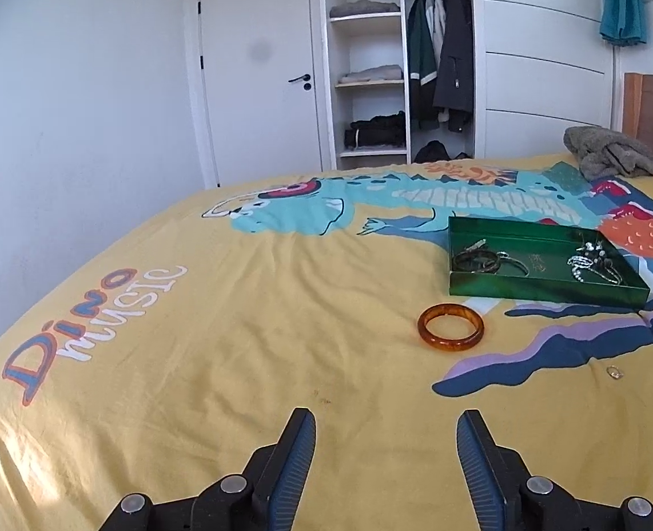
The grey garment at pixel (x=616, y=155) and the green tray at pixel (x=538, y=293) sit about 72.1 cm from each other.
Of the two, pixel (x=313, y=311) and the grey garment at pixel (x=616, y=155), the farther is the grey garment at pixel (x=616, y=155).
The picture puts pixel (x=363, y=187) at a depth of 95.5 cm.
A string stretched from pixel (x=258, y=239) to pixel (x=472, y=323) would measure 44.2 cm.
